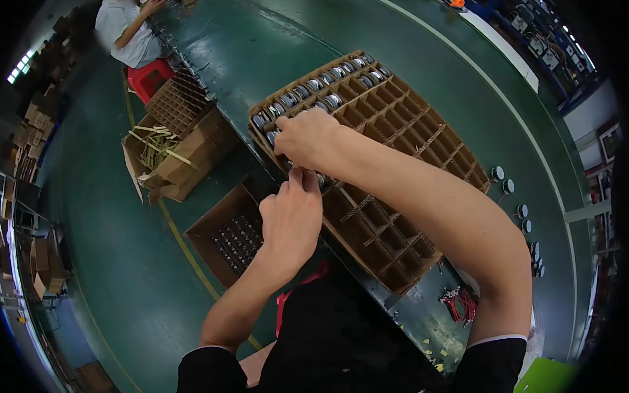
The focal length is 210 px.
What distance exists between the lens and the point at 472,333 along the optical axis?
0.148 meters

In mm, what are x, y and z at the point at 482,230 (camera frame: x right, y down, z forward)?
(154, 31, 147)

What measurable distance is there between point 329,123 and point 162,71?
1457 millimetres

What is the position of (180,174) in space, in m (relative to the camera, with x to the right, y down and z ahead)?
(-0.650, -0.105, 0.875)

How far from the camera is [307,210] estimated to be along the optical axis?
0.897ft

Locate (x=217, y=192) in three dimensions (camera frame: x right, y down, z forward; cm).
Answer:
(-57.0, -2.5, 116.4)

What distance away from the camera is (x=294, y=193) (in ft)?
0.929

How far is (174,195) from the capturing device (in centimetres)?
101.3

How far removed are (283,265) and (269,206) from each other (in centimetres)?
8.0

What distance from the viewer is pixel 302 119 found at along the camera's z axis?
265 mm

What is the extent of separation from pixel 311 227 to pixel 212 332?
23.7 centimetres

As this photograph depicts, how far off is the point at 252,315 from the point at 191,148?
0.864m

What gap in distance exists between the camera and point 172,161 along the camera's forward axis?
2.690ft

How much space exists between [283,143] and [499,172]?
0.631 meters

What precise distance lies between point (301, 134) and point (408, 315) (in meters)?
0.433

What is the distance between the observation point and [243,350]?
90.0 cm

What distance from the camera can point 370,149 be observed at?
202mm

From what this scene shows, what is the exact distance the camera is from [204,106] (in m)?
0.799
